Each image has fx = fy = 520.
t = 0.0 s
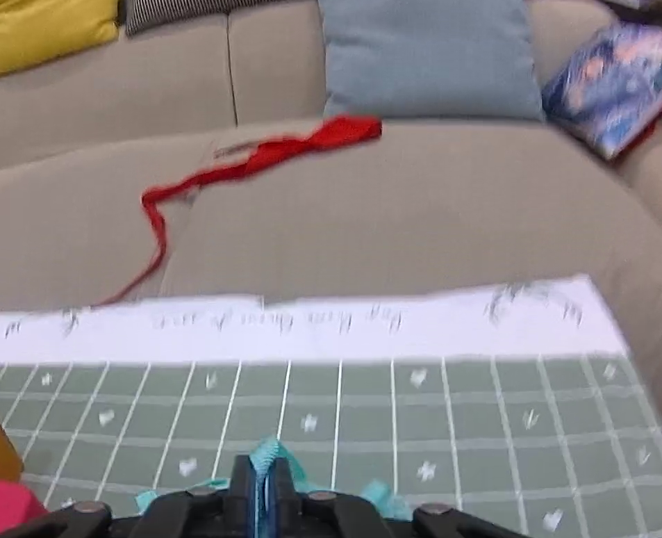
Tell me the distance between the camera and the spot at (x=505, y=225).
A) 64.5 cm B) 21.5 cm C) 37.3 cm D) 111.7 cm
A
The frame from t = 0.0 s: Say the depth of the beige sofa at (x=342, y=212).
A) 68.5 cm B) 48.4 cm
A
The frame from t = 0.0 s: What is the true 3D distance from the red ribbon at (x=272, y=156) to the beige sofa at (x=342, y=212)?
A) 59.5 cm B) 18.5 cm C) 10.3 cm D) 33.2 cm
B
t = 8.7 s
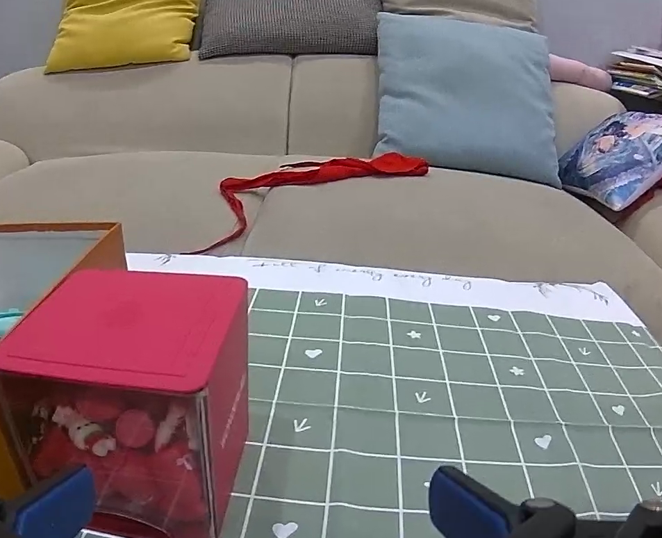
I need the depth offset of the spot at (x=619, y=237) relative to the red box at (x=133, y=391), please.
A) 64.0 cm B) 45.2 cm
A
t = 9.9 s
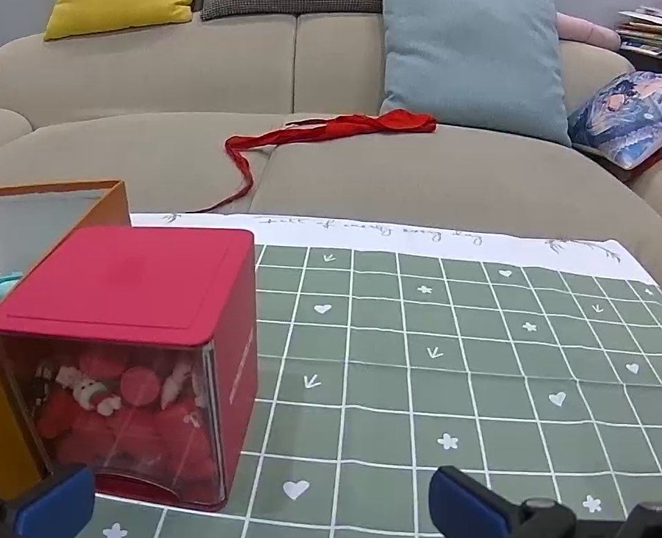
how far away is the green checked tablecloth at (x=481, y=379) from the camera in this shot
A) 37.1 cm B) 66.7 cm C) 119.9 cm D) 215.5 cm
A
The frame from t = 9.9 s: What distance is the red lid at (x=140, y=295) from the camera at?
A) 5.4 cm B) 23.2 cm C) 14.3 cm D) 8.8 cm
B
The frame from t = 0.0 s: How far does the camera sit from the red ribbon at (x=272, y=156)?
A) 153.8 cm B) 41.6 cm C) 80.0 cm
C
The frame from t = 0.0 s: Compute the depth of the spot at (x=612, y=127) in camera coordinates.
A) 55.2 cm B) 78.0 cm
B
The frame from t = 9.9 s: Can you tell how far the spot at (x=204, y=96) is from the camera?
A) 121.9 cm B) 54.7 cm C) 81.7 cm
A
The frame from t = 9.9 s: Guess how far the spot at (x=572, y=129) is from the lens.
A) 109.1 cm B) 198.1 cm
A
